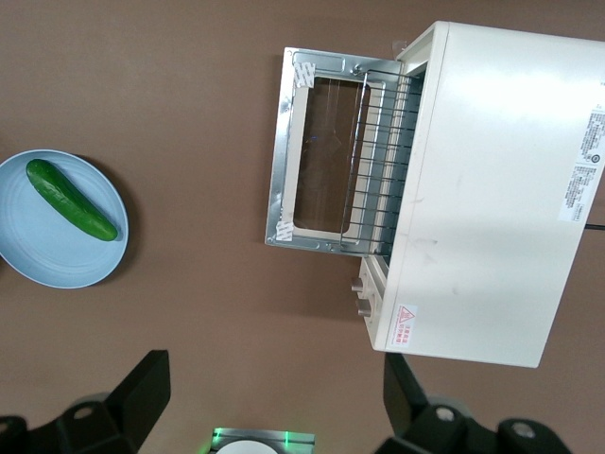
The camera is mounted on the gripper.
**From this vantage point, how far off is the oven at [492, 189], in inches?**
14.8 in

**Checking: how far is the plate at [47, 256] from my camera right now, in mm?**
601 mm

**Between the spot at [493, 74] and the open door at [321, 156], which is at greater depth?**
the open door at [321, 156]

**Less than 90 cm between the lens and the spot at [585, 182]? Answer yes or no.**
yes

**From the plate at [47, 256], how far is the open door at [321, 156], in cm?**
48.3 cm

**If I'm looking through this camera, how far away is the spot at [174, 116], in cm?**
55.2 cm

